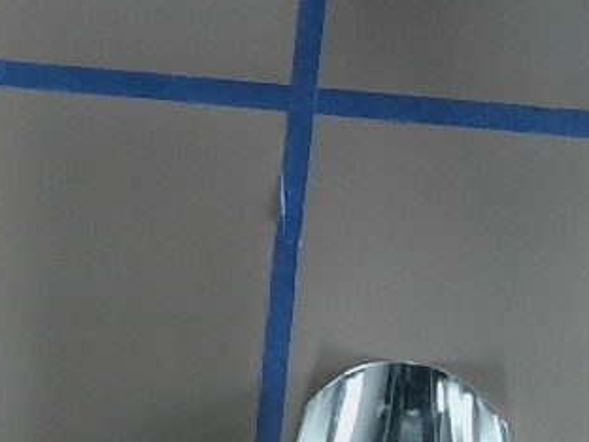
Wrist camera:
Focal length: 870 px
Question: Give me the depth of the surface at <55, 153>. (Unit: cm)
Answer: 33.6cm

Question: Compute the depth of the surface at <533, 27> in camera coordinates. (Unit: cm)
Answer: 31.7cm

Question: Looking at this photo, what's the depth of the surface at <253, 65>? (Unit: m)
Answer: 0.327m

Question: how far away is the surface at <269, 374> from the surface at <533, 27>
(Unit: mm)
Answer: 161mm

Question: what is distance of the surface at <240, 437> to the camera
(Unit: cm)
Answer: 33.0cm

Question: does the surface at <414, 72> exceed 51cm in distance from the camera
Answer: No

